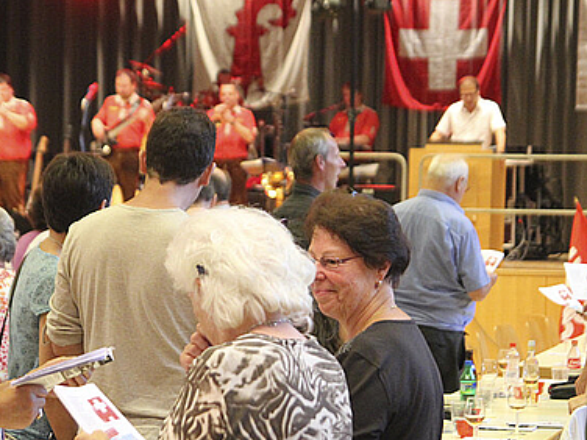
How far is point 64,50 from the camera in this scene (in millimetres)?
15673

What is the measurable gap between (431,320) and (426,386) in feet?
10.4

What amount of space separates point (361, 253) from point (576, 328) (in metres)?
4.51

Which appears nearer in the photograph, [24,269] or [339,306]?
[339,306]

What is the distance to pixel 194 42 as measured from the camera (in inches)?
577

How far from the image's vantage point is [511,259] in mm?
10350

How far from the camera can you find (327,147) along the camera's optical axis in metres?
4.93

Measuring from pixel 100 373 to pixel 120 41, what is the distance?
13.0 meters

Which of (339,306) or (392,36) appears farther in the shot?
(392,36)

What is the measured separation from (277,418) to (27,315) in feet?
6.20

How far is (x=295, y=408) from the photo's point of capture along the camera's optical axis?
186 cm

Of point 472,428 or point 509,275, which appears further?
point 509,275

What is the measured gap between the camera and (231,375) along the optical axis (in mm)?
1831

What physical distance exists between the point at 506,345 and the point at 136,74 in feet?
25.6

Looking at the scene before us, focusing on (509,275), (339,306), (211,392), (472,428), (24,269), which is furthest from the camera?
(509,275)

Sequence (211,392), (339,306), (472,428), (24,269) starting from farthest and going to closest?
(472,428) > (24,269) > (339,306) > (211,392)

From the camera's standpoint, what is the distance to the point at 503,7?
43.4 feet

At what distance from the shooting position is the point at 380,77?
48.8 feet

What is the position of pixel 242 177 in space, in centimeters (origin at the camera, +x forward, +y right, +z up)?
(1202, -53, 45)

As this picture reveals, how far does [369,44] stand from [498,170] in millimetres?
5295

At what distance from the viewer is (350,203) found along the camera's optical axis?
2651mm

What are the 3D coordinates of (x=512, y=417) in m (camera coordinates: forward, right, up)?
(4.71, 0.91, -0.82)

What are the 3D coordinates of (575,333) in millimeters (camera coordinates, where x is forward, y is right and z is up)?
(6801, 1678, -674)
